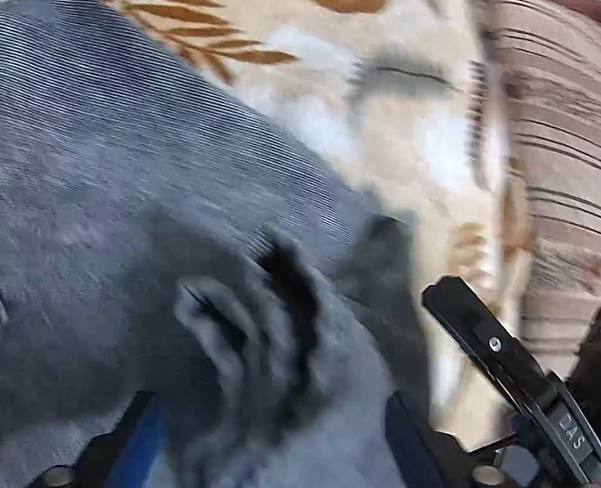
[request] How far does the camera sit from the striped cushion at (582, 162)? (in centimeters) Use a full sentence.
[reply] The estimated depth of the striped cushion at (582, 162) from the camera is 44.3 cm.
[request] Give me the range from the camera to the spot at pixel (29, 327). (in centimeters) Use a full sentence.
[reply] The camera is separated from the spot at pixel (29, 327) by 10.0 cm.
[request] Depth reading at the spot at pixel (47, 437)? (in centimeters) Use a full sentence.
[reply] The spot at pixel (47, 437) is at a depth of 9.9 cm.
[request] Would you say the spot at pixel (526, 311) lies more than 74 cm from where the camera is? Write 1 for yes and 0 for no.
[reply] 0
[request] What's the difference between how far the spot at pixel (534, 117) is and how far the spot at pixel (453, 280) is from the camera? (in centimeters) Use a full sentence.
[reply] Relative to the camera, the spot at pixel (534, 117) is deeper than the spot at pixel (453, 280) by 28.8 cm.
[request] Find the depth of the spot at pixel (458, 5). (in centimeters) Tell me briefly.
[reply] The depth of the spot at pixel (458, 5) is 49.5 cm.
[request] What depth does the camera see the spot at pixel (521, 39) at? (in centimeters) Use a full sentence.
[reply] From where the picture was taken, the spot at pixel (521, 39) is about 48.1 cm away.
